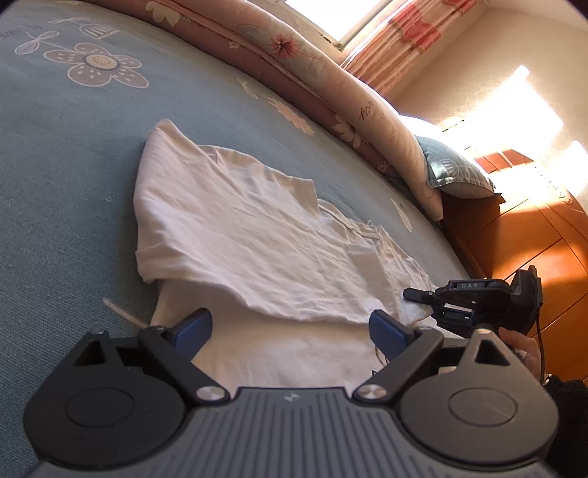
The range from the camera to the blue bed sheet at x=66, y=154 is 14.1 cm.
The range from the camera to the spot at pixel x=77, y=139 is 15.5 cm.
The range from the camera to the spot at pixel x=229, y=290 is 15.3 cm.
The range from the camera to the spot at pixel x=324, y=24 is 177.5 cm.
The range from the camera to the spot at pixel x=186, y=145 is 21.3 cm.
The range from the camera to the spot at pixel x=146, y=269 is 13.1 cm.
